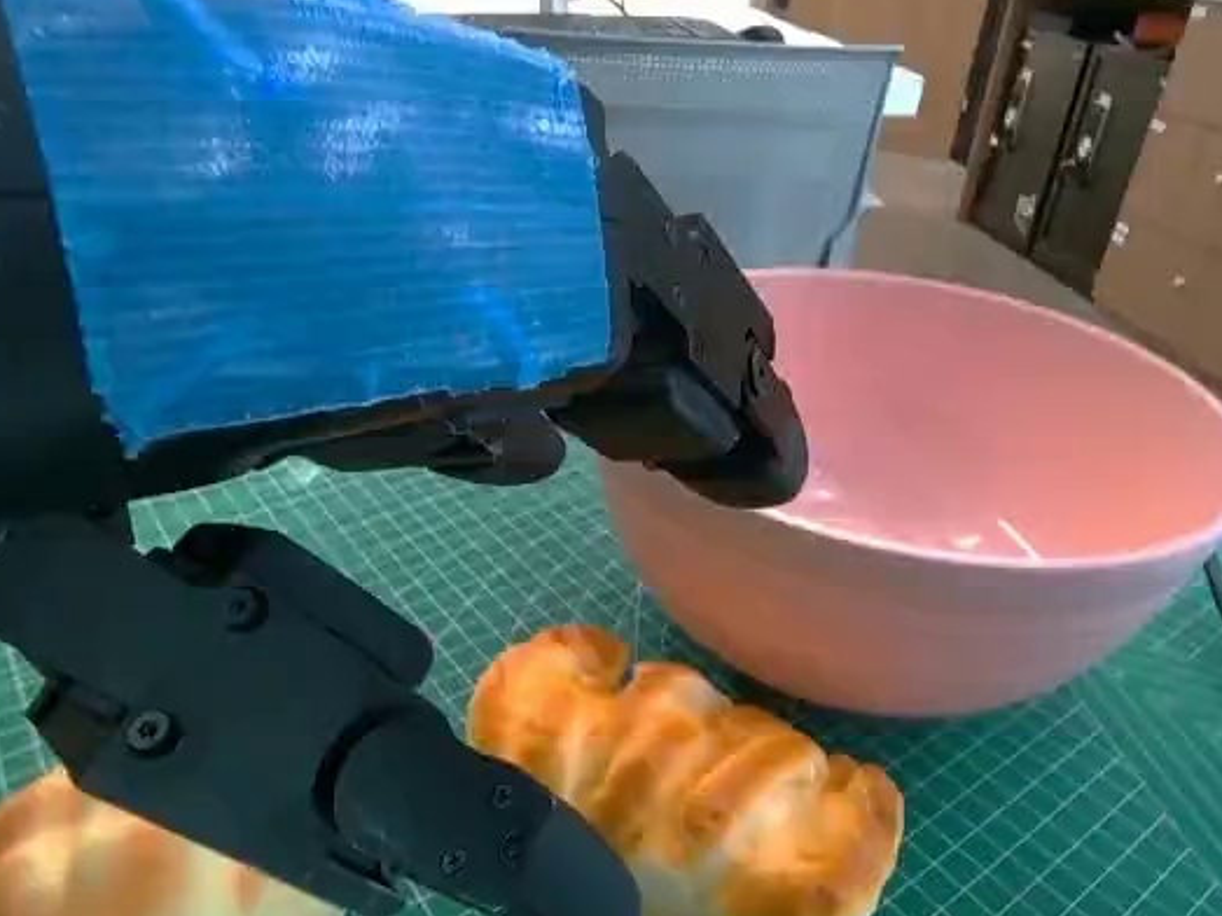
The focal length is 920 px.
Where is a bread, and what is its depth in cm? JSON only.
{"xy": [755, 840], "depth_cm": 19.9}
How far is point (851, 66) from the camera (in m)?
1.02
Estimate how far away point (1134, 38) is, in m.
2.54
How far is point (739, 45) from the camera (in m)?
1.02
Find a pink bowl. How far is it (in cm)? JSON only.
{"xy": [1026, 482], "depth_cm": 34.0}
